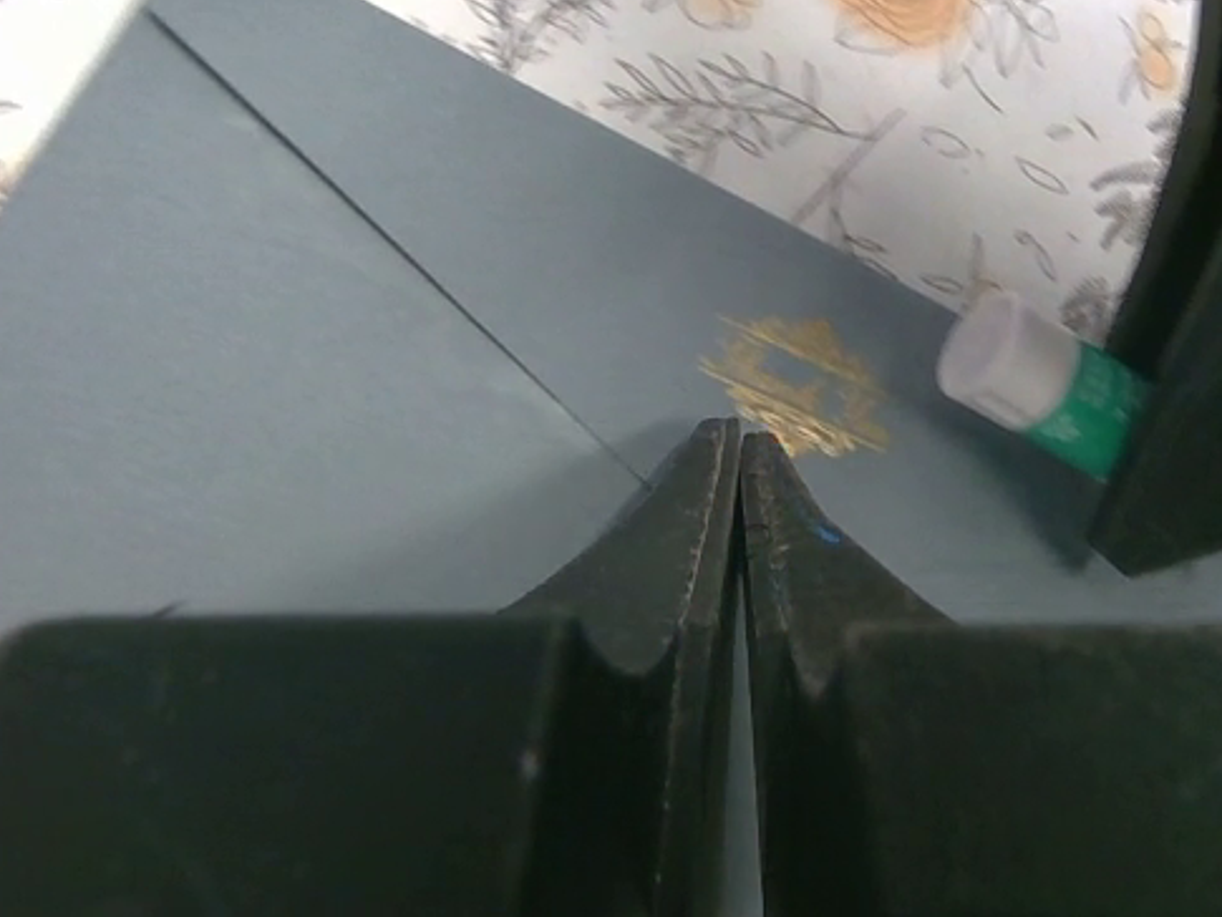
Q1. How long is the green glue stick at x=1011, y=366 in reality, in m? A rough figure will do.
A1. 0.03

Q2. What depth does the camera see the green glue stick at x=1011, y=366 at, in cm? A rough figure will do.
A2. 15

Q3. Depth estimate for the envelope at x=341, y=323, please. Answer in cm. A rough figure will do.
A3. 13

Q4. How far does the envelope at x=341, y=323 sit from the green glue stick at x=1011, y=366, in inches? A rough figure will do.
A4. 4

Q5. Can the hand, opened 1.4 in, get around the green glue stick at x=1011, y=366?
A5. yes

